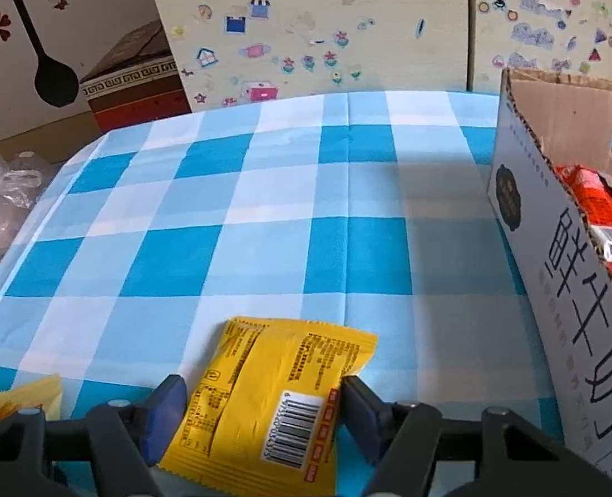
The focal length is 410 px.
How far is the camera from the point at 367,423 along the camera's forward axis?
104mm

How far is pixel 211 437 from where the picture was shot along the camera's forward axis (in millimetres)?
124

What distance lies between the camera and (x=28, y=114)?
0.866m

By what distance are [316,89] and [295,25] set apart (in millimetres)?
64

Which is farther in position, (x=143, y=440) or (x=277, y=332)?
(x=277, y=332)

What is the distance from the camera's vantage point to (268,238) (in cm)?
23.8

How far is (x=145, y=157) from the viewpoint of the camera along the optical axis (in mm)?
334

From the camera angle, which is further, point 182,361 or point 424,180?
point 424,180

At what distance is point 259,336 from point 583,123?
0.218 meters

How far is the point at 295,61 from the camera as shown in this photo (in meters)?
0.340

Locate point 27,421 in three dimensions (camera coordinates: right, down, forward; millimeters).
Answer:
(-60, 37, 70)

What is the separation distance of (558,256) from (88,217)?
0.305m

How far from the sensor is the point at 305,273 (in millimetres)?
216

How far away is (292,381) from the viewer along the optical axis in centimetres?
13.6

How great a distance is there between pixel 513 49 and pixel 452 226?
8.44 inches

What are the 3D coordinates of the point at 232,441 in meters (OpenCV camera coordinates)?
(-0.023, 0.063, 0.123)
